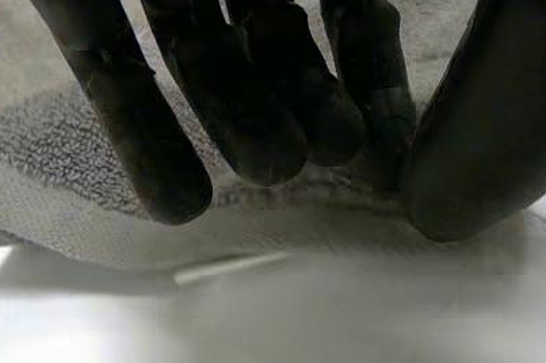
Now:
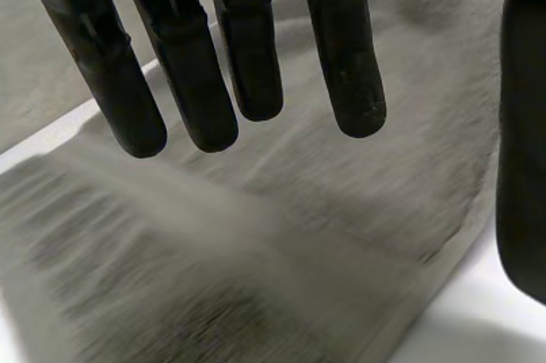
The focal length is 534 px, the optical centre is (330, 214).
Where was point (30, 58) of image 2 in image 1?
out of view
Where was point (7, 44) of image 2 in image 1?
out of view
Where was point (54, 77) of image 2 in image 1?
out of view
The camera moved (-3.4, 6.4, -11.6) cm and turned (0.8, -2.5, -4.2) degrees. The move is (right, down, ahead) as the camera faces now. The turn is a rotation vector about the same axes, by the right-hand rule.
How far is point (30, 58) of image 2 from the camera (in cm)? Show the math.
Same point in image 1: out of view, so can't triangulate
Depth ≈ 58.5 cm
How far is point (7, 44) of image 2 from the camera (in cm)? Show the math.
Same point in image 1: out of view, so can't triangulate
Depth ≈ 56.8 cm
